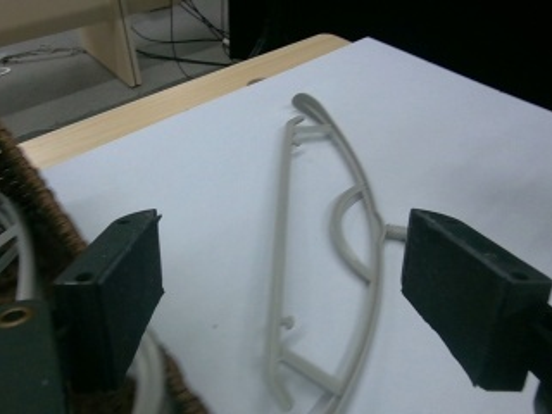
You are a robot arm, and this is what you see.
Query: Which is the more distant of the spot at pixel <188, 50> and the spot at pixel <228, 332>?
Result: the spot at pixel <188, 50>
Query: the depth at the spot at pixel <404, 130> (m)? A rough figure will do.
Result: 0.49 metres
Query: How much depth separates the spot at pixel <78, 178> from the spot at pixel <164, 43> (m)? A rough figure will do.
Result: 1.65 metres
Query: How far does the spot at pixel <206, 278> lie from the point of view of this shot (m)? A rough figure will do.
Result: 0.32 metres
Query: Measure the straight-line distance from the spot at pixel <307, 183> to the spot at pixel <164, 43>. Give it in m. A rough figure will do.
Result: 1.96 metres
